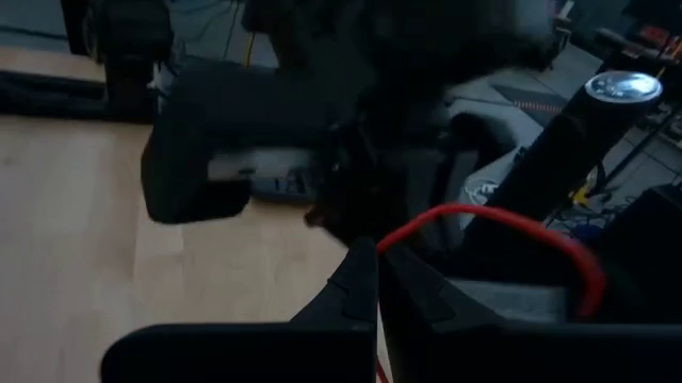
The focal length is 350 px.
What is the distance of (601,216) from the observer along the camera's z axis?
1.985 m

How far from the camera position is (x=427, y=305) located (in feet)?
0.209

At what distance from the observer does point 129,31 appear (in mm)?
389

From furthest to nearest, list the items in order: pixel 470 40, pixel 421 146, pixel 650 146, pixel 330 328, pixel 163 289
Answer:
pixel 650 146 → pixel 163 289 → pixel 421 146 → pixel 470 40 → pixel 330 328

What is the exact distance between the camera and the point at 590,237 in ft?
5.757

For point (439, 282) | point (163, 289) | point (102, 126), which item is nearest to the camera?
point (439, 282)

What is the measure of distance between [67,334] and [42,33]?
2455 millimetres

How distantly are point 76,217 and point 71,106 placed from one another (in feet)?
0.585

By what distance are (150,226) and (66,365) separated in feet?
0.467

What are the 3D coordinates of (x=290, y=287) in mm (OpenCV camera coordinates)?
(-56, 99, 358)

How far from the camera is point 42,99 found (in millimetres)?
416

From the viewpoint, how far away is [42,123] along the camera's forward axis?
0.417 metres

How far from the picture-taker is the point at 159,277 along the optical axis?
1.057 feet

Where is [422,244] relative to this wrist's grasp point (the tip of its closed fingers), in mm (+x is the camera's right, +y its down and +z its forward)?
(20, 1, 24)

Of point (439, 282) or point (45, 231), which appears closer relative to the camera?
point (439, 282)

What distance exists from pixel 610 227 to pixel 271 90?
6.665 feet

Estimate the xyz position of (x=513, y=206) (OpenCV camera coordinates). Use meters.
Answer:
(0.426, 0.036, 0.869)

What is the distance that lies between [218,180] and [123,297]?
0.875 ft

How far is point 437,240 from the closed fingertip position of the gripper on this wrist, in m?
0.039

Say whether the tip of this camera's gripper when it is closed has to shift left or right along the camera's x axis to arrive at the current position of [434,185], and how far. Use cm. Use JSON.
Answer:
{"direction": "right", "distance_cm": 2.7}

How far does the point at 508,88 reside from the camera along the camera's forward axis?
3966 millimetres

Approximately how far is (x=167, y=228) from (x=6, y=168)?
176 millimetres

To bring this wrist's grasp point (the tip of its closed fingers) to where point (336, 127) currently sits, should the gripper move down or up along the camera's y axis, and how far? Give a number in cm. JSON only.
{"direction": "up", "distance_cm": 4.4}

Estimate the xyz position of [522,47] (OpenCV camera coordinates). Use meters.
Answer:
(0.062, -0.051, 0.120)

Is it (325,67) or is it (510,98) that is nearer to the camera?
(325,67)

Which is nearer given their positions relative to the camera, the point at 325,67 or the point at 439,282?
the point at 439,282

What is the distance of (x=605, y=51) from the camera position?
2.155 metres
